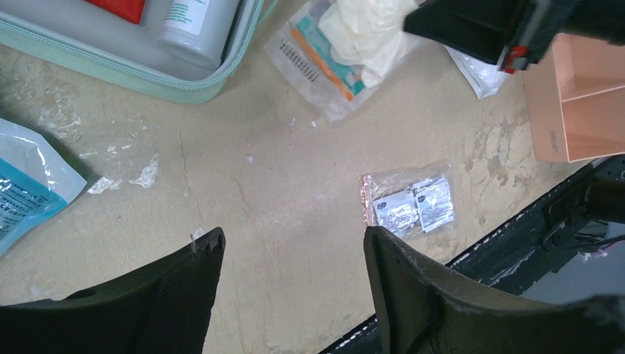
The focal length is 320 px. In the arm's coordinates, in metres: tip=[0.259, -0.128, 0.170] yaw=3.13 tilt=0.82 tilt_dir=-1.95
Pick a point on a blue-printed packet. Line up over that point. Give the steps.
Blue-printed packet: at (42, 184)
Where the gripper would land: (245, 194)
Offset right in the picture: about -0.147 m
Offset up in the picture: about 0.014 m
Picture right, in the arm's axes = (cos(yaw), sin(yaw)) = (cos(3.13), sin(3.13)) = (-1.000, 0.012)
Picture up, in the arm's axes = (-sin(yaw), cos(yaw)) = (-0.012, -1.000)
Move = offset right * picture right + offset up * picture up = -0.147 * (-1.000, 0.012) + 0.014 * (-0.012, -1.000) = (0.147, -0.016) m
Goal = tip + move = (0.259, -0.128) + (0.147, -0.016) = (0.406, -0.144) m
Length of the move = sqrt(0.147^2 + (-0.016)^2) = 0.148 m
Lined up before the move (within 0.02 m)? 0.148 >= 0.02, so no
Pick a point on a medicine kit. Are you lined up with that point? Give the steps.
Medicine kit: at (163, 47)
Where the gripper would land: (245, 194)
Offset right in the picture: about -0.064 m
Offset up in the picture: about 0.114 m
Picture right, in the arm's axes = (cos(yaw), sin(yaw)) = (cos(3.13), sin(3.13)) = (-1.000, 0.012)
Picture up, in the arm's axes = (-sin(yaw), cos(yaw)) = (-0.012, -1.000)
Move = offset right * picture right + offset up * picture up = -0.064 * (-1.000, 0.012) + 0.114 * (-0.012, -1.000) = (0.063, -0.115) m
Goal = tip + move = (0.259, -0.128) + (0.063, -0.115) = (0.322, -0.243) m
Length of the move = sqrt(0.063^2 + (-0.115)^2) = 0.131 m
Lined up (within 0.02 m)? 0.131 >= 0.02, so no
